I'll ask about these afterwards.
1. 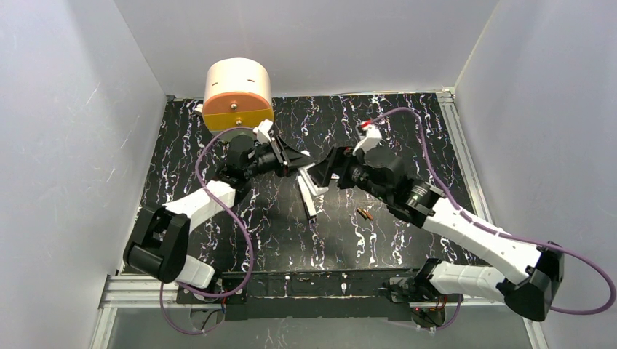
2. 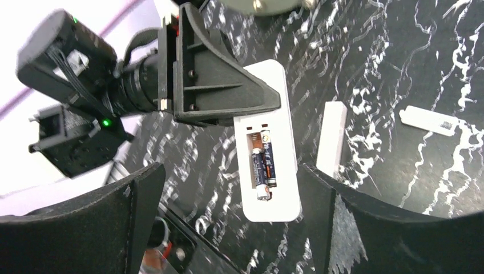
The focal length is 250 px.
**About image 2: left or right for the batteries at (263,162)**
Right

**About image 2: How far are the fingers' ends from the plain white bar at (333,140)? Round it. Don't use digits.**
Ten inches

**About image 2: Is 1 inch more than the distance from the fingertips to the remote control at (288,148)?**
No

